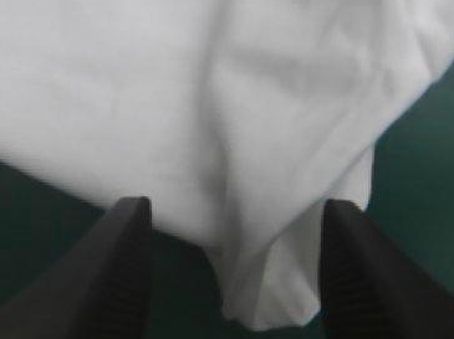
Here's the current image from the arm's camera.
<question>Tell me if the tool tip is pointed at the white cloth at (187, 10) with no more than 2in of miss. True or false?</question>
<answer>True</answer>
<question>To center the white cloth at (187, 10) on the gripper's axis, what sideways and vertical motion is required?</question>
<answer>1.1cm left, then 3.7cm up</answer>
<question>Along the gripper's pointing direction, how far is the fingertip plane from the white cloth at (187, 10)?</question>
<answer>4.0cm</answer>
